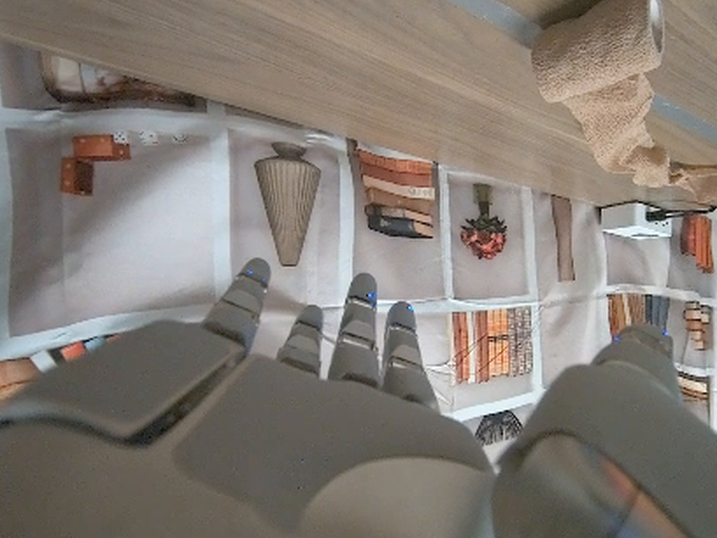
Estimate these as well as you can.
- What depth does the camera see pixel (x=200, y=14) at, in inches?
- Maybe 13.0 inches.
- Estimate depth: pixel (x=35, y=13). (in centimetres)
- 34.9 centimetres.
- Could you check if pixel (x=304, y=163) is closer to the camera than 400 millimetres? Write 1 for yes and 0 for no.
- 0
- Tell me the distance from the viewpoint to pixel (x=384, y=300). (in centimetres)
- 53.9 centimetres or so.
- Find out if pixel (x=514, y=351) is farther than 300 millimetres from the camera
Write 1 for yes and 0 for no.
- 1
